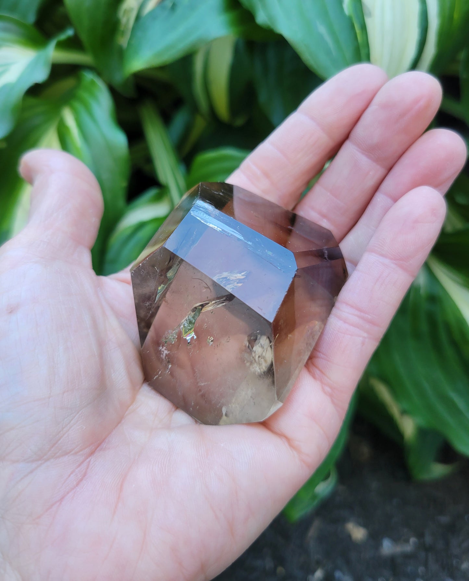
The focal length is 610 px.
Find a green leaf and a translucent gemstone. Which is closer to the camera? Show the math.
Green leaf: at (97, 147), depth: about 20.8 cm
Translucent gemstone: at (233, 301), depth: about 15.9 cm
Compare the depths: 15.9 < 20.8
Closer: translucent gemstone
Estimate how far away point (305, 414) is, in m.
0.167
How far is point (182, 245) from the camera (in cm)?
16.4
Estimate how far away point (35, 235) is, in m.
0.168
